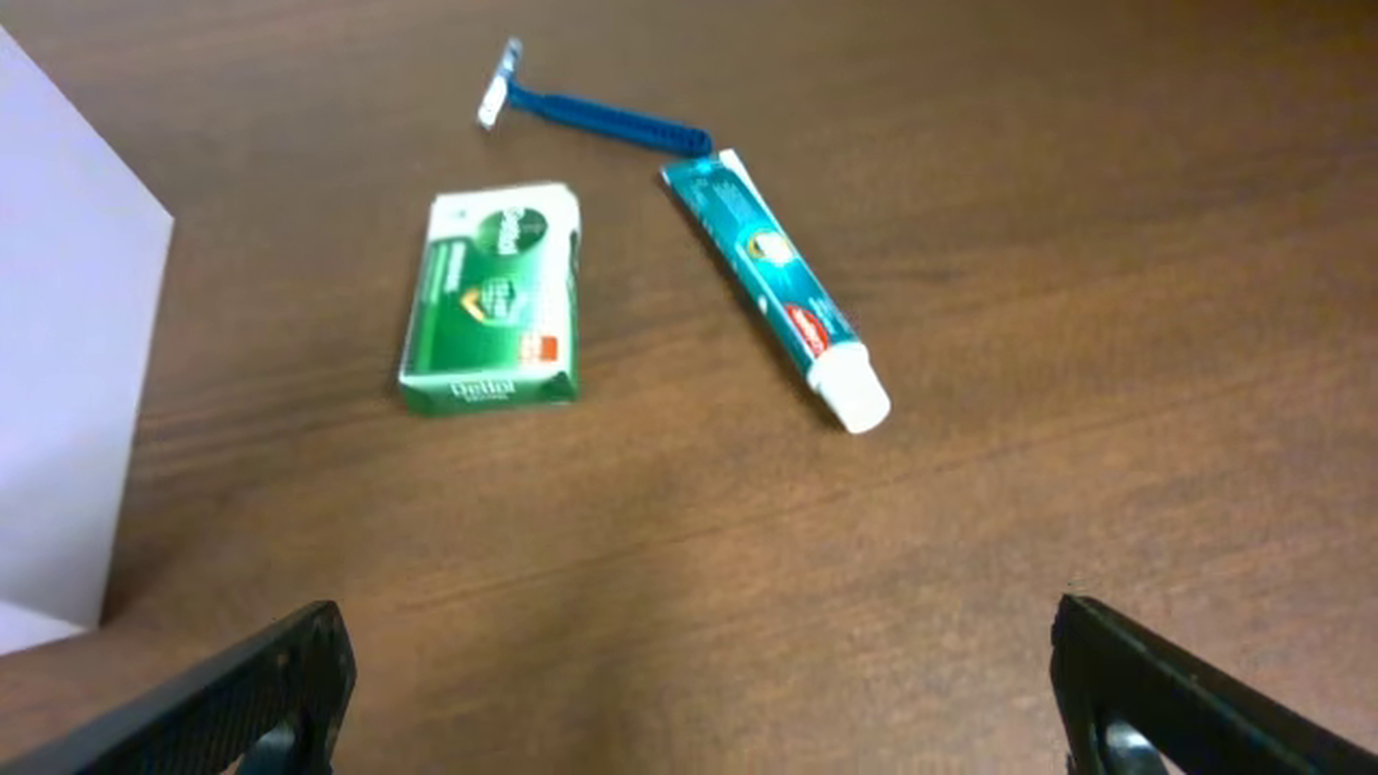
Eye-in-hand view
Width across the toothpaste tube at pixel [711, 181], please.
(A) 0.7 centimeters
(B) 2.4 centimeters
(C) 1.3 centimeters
(B) 2.4 centimeters
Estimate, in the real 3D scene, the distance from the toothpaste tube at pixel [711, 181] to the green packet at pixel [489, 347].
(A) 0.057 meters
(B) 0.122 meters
(B) 0.122 meters
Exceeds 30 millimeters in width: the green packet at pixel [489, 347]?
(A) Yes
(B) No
(A) Yes
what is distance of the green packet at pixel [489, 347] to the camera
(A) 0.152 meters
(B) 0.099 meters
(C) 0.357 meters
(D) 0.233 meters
(D) 0.233 meters
